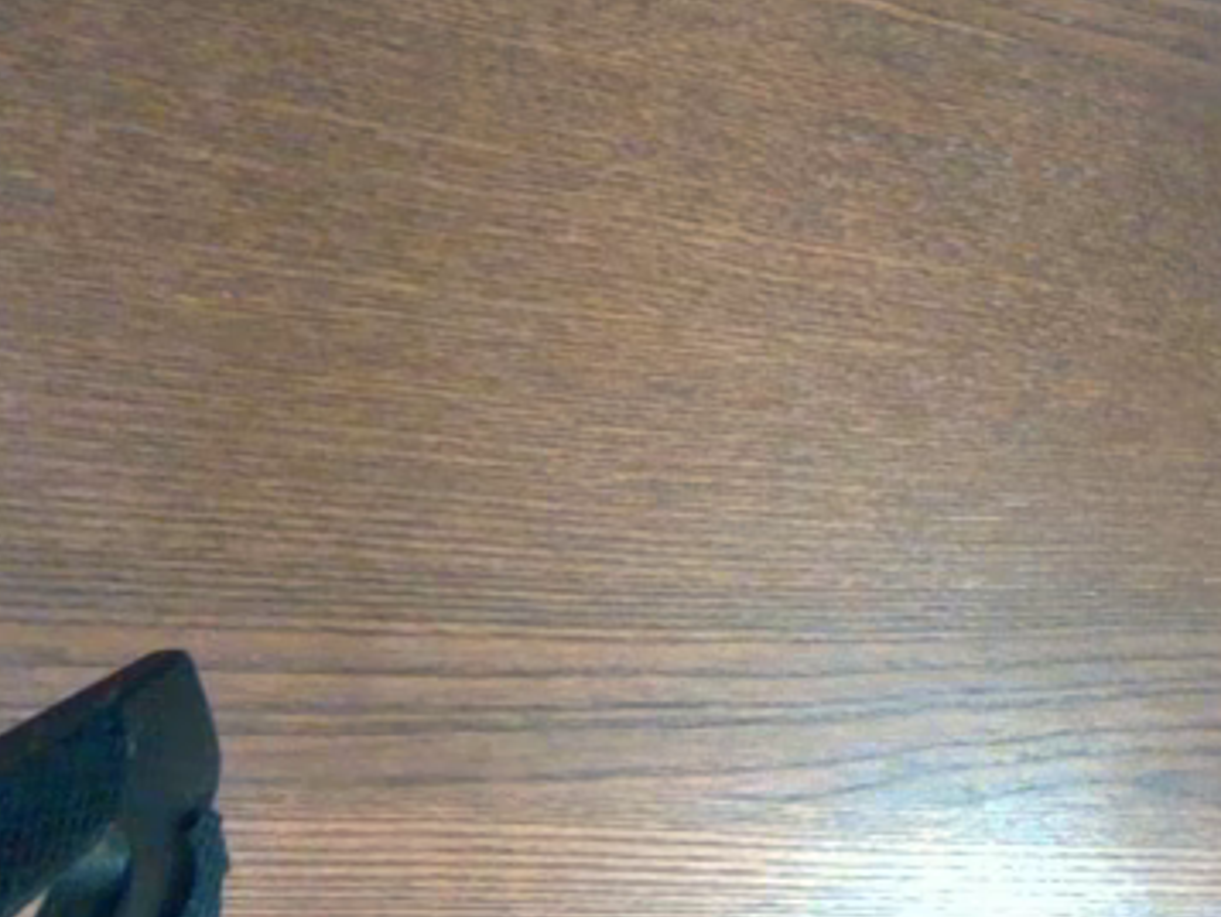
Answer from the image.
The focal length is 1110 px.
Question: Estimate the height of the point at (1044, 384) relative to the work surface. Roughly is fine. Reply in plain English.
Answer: It's 0.00 m up.

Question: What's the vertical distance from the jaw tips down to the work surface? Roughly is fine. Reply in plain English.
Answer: I'd estimate 0.13 m.

